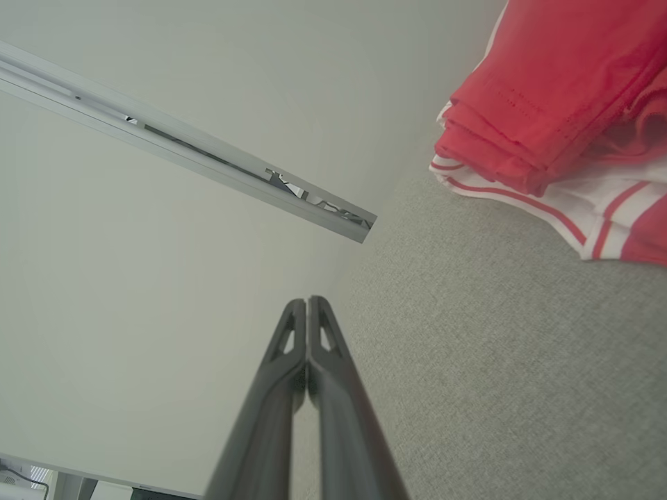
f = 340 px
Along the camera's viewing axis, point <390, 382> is 253 mm out.
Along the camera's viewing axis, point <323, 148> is 692 mm out.
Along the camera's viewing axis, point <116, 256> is 682 mm out.
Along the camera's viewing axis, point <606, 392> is 137 mm out.
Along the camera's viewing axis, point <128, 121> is 624 mm out.
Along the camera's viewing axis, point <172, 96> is 620 mm out.
